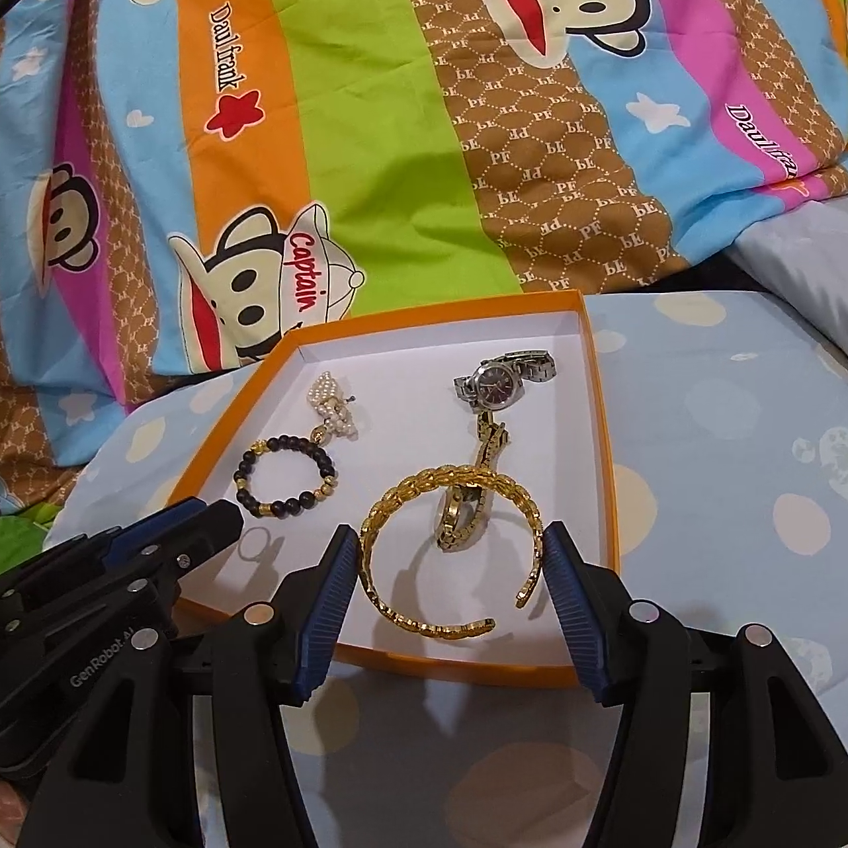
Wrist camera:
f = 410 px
- What width must the gripper clear to close on the silver watch, in metres?
- roughly 0.024 m
- Find the depth of the silver watch. Give it in metres.
- roughly 0.207 m
